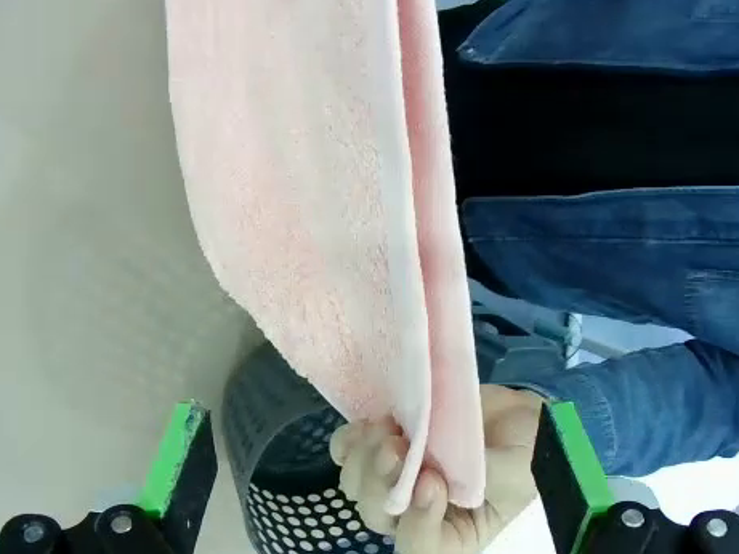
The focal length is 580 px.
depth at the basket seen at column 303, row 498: 63.8 cm.
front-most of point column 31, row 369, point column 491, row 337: Point column 31, row 369.
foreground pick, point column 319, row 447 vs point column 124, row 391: Point column 124, row 391.
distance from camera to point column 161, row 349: 58.2 cm.
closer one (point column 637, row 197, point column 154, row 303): Point column 637, row 197.
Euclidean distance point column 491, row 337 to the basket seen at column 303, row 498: 97.7 cm.
